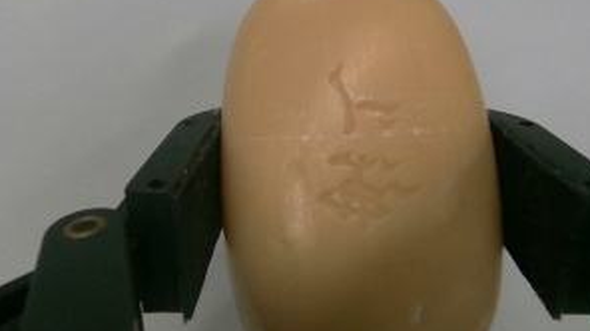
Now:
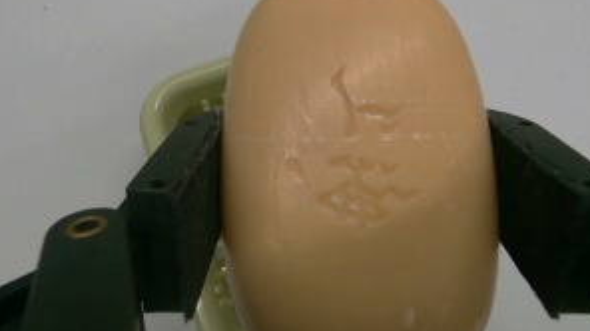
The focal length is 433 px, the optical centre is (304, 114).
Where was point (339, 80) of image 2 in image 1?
moved
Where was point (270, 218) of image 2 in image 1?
moved
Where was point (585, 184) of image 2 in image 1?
on the gripper
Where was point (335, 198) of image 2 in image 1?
moved
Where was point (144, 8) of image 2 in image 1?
out of view
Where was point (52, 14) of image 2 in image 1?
out of view
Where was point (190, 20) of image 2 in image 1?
out of view
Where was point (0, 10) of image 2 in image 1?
out of view
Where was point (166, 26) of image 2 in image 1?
out of view
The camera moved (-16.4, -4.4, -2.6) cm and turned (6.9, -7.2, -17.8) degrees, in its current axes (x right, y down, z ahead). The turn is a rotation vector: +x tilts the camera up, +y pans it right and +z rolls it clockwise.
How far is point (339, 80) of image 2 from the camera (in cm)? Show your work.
Match in image 1: it moved, so can't triangulate
Estimated depth ≈ 7.9 cm
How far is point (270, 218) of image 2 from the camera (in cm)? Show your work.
Match in image 1: it moved, so can't triangulate
Estimated depth ≈ 7.4 cm
